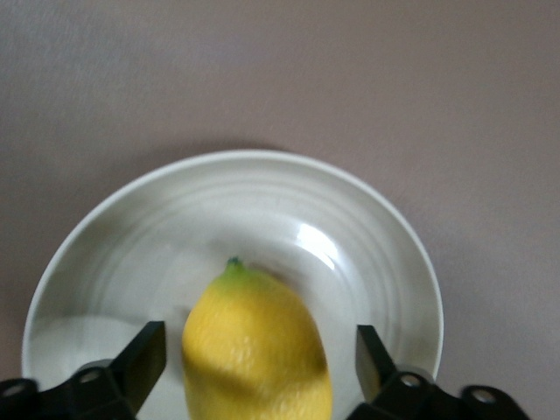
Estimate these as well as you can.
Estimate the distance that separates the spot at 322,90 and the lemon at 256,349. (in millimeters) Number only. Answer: 124
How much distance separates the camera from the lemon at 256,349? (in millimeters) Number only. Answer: 120
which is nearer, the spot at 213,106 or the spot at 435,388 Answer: spot at 435,388
